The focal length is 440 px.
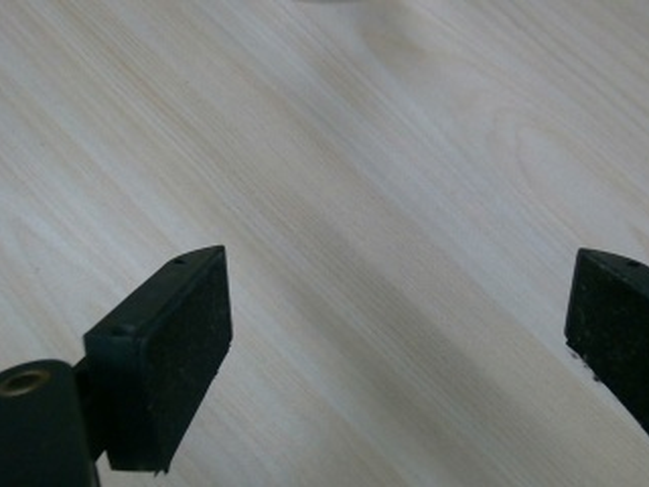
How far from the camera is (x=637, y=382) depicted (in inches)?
2.96

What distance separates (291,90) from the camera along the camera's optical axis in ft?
0.684

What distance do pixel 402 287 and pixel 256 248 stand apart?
0.066 meters

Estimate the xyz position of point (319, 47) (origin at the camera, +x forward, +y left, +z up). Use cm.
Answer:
(21.2, 0.2, 9.4)

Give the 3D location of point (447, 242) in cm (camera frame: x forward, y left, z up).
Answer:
(19.2, -5.5, 0.0)

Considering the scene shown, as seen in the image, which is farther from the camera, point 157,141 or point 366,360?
point 157,141

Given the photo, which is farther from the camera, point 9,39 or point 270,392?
point 9,39

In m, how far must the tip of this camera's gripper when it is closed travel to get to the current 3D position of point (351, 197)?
0.091

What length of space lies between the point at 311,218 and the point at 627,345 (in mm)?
138

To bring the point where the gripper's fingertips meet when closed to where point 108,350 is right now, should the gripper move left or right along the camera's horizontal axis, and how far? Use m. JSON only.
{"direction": "left", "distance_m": 0.049}

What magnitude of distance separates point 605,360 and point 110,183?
19.9 centimetres

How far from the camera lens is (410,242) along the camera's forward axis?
19.3cm

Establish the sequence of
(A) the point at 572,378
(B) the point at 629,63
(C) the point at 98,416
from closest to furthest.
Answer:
1. (C) the point at 98,416
2. (A) the point at 572,378
3. (B) the point at 629,63

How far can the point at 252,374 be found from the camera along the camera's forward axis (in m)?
0.186

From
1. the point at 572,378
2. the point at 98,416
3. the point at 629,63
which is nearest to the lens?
the point at 98,416

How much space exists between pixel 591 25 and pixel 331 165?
148 mm

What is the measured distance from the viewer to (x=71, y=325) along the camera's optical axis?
0.634 feet

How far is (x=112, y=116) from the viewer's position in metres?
0.210

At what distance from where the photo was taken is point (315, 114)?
206mm

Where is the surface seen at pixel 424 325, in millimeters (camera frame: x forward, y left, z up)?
(186, -43, -35)

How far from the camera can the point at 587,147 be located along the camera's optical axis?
7.74 inches

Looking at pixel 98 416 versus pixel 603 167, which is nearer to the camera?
pixel 98 416

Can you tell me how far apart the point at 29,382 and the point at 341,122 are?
165mm

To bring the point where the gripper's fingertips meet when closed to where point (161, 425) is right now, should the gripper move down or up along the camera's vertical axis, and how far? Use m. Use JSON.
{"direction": "down", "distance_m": 0.023}

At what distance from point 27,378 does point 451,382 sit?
0.507 ft

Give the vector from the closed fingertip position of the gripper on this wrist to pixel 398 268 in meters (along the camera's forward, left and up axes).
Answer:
(0.080, -0.015, -0.005)

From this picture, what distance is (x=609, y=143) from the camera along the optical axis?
0.197 metres
